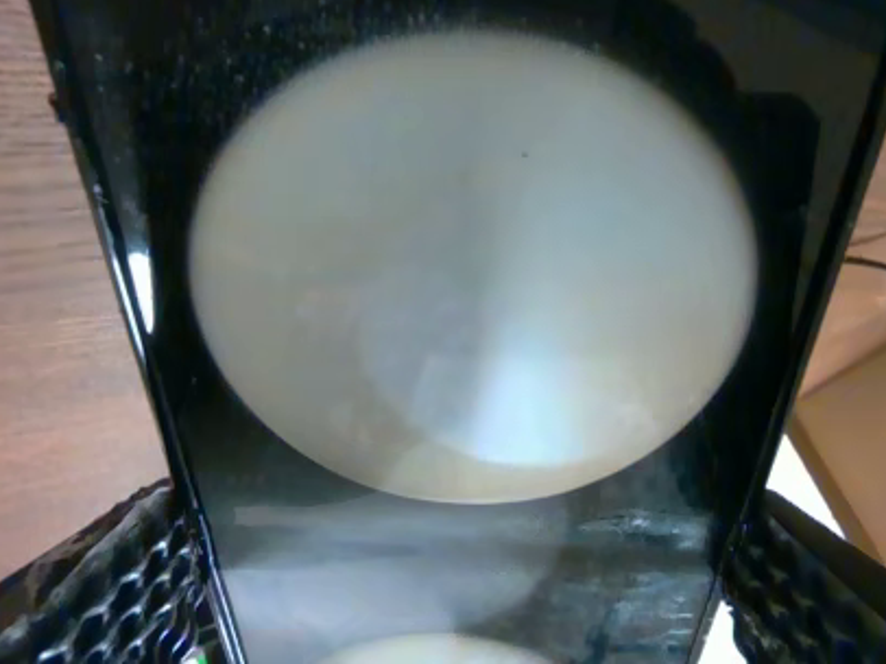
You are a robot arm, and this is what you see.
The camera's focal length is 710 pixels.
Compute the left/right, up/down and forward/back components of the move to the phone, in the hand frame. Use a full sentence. The gripper-frame move from the fingertips to the phone is 1 mm to the right, 57 mm up and 7 mm back.
